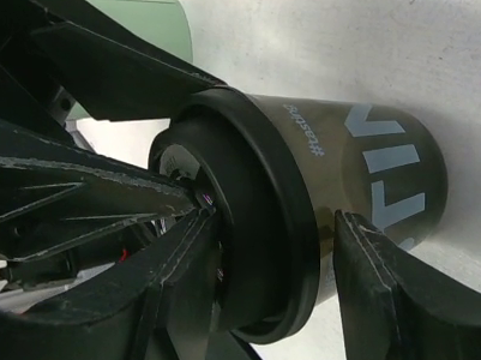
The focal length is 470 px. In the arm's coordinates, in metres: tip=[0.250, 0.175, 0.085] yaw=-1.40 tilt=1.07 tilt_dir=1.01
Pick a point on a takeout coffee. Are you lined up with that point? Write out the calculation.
Takeout coffee: pixel (378, 157)
Spot straight below the gripper: (432, 160)
Offset right in the image ≈ 0.008 m (measured in the arm's xy plane; from this camera angle, the point appears left of the landing spot)
Offset up in the image ≈ 0.011 m
Image right, in the arm's axes = (cos(yaw), sin(yaw)) = (cos(-1.40), sin(-1.40)) = (0.170, -0.985)
Image up, in the arm's axes = (-sin(yaw), cos(yaw)) = (0.985, 0.170)
Move = offset right · image right + offset up · image up = 0.008 · (0.170, -0.985) + 0.011 · (0.985, 0.170) = (0.012, -0.006) m
Target = tip + move = (0.250, 0.175) + (0.012, -0.006) = (0.262, 0.169) m
Distance to move = √(0.012² + (-0.006)²) = 0.013 m
Lined up (within 0.02 m)? 0.013 < 0.02, so yes
